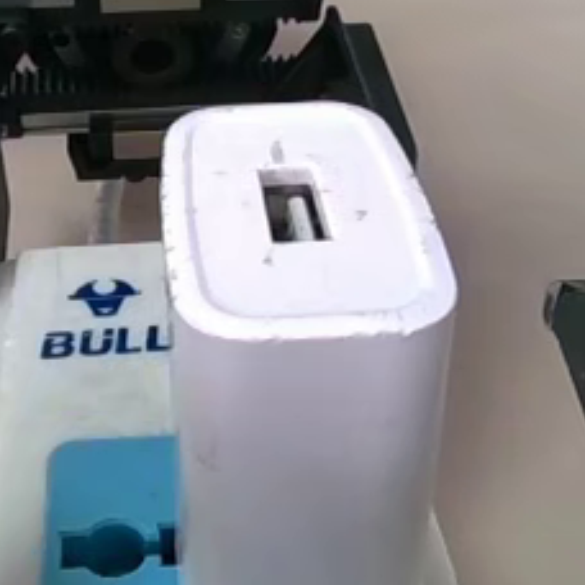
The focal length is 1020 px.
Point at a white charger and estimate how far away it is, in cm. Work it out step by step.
Pixel: (314, 288)
Edge pixels: (174, 407), (443, 393)
Apparent size = sqrt((443 - 174)**2 + (407 - 393)**2) = 269 px
Real size ~ 2.6 cm
Distance from the camera = focal length * real size / apparent size = 1020 * 2.6 / 269 = 9.9 cm
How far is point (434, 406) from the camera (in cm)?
9.8
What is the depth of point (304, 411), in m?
0.095
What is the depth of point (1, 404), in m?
0.148
